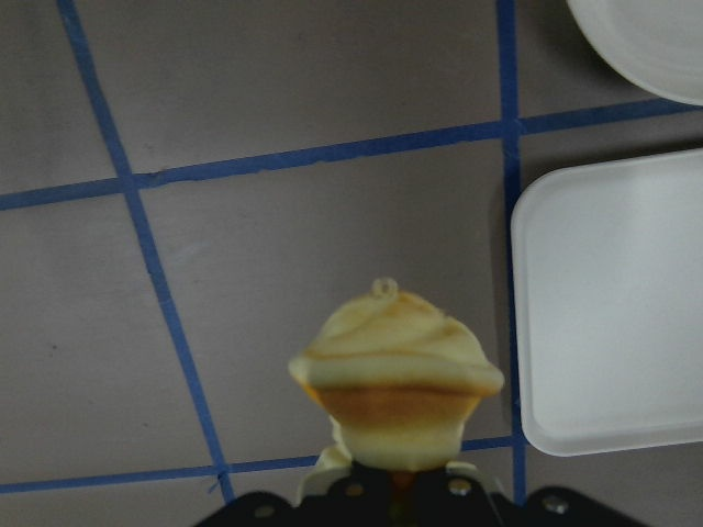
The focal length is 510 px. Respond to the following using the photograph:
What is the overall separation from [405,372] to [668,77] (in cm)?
25.1

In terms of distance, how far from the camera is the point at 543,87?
0.964 feet

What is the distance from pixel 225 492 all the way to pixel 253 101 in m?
0.315

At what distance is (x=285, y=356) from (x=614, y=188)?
0.245 meters

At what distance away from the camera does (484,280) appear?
1.125 feet

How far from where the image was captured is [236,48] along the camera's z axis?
289 mm

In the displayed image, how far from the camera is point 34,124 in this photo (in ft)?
1.009

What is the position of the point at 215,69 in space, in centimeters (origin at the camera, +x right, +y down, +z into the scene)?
(-7.9, -11.1, 29.3)

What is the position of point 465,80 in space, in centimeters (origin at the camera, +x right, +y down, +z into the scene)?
(6.4, -10.5, 29.3)

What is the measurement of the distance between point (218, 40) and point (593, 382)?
0.340 meters

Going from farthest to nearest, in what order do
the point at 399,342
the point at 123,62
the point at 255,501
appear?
the point at 123,62 → the point at 399,342 → the point at 255,501

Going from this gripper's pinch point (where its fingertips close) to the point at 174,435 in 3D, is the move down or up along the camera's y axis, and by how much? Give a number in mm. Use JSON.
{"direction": "down", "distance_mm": 77}

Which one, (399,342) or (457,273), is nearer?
(399,342)

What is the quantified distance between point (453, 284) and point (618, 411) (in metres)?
0.167

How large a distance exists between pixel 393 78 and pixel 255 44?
0.080 meters

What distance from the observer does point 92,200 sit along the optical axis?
32.6 cm

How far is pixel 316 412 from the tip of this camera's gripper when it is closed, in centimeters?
23.9

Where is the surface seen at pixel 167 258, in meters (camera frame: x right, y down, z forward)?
(-0.124, -0.003, 0.341)

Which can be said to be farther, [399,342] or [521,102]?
[521,102]

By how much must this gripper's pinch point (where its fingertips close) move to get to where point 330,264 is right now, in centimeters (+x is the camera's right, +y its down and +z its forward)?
(-2.8, -5.7, 18.0)

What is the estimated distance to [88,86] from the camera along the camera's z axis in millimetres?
298

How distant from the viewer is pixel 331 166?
0.314 m

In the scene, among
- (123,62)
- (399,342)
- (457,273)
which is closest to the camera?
(399,342)

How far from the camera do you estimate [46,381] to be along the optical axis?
38.3 centimetres

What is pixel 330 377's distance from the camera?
13.3 cm

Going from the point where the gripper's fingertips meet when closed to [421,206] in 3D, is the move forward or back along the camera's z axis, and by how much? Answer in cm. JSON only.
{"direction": "forward", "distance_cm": 16.3}

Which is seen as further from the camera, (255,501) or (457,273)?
(457,273)
